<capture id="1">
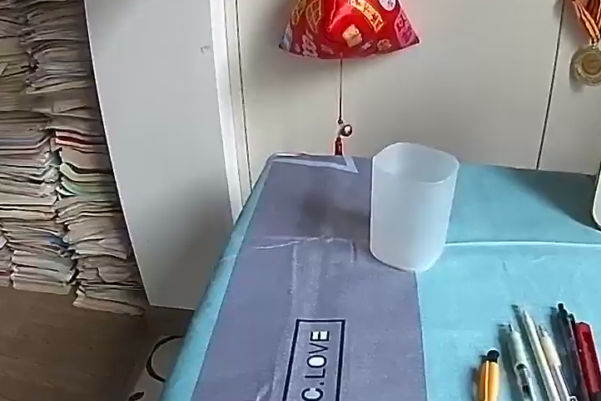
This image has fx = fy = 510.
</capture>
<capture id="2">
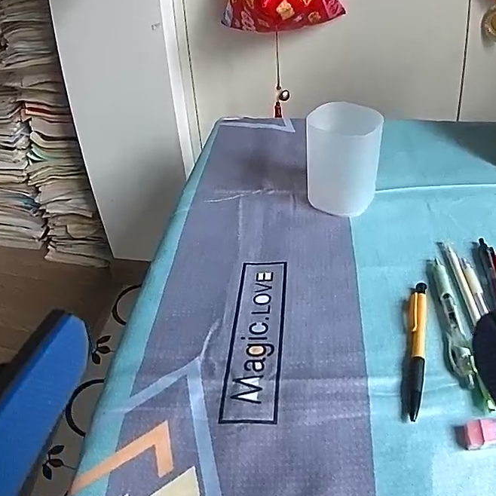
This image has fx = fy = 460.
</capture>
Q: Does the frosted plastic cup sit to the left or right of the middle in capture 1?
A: right
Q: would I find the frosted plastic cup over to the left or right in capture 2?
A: right
